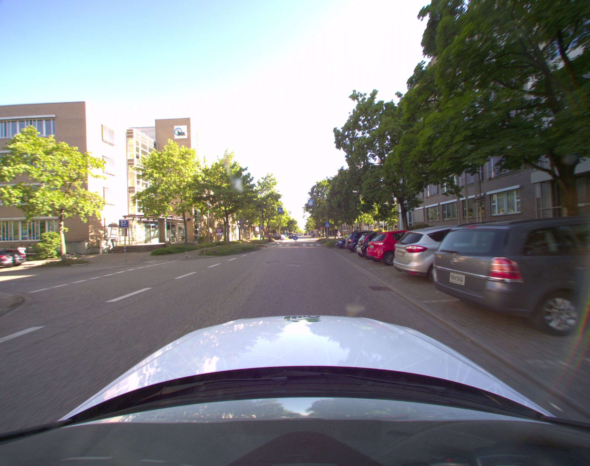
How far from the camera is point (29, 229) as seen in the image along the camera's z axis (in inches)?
963

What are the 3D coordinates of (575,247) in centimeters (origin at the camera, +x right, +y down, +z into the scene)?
(452, 25, 361)

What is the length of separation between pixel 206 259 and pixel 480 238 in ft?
54.0

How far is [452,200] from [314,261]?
24196 millimetres

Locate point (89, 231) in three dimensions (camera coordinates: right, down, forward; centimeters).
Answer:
(-2306, 4, 2425)

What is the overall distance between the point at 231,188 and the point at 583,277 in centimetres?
2138

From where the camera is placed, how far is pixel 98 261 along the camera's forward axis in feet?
57.4

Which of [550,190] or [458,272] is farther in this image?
[550,190]

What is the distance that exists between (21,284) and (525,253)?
16.3 m

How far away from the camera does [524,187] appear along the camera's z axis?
1837 centimetres

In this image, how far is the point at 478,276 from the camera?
11.4 feet

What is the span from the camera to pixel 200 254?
19.7m

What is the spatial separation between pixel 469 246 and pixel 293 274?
565cm

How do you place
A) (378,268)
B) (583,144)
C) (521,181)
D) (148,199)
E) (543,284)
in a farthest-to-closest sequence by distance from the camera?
(148,199) > (521,181) > (378,268) > (583,144) > (543,284)

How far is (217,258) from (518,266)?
670 inches

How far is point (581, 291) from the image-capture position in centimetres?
302

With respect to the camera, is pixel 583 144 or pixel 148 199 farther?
pixel 148 199

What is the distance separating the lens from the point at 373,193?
1487 cm

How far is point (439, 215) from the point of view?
30370mm

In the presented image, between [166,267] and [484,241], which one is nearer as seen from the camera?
[484,241]

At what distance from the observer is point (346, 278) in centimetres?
743

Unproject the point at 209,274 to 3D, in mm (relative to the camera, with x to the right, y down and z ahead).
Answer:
(-3714, 1756, 9096)

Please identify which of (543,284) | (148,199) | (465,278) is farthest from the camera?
(148,199)
